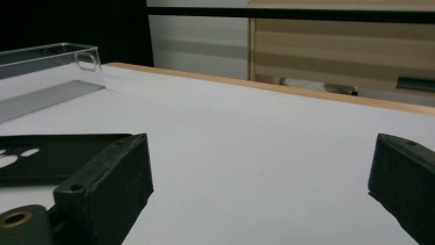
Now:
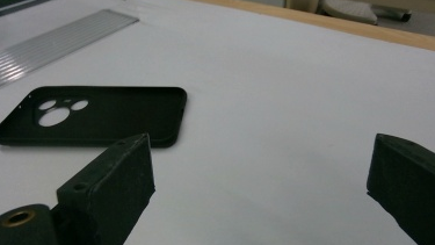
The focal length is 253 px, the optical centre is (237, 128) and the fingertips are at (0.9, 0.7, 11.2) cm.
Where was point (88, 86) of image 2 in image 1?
[44, 135]
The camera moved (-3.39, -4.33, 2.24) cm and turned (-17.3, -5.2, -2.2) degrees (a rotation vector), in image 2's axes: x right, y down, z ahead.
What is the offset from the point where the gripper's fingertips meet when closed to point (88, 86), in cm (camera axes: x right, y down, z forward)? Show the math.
Same point in image 1: (44, 135)
Lens distortion: small
Without the rotation = (44, 135) rotated by (17.3, 5.2, 2.2) degrees = (73, 52)
Parallax in y = 52 - 86 = -34 px
Pixels from centre = 52 - 128 = -76 px
Depth = (focal length × move down - pixels from centre × move ahead) / parallax = (253 × (-4.33) - (-76) × 2.24) / (-34) = (-1095.49 - (-170.24)) / (-34) = -925.25 / (-34) = 27.2 cm
Right of the camera = (x - centre x) × depth / focal length = (88 - 237) × 27.2 / 253 = -16.0 cm
Down from the camera = (y - centre y) × depth / focal length = (86 - 128) × 27.2 / 253 = -4.5 cm
From the fingertips = (right, down, depth) - fingertips = (-16.0, -4.5, 27.2) - (0.9, 0.7, 11.2) = (-16.9, -5.2, 16.0) cm
Between the fingers? no
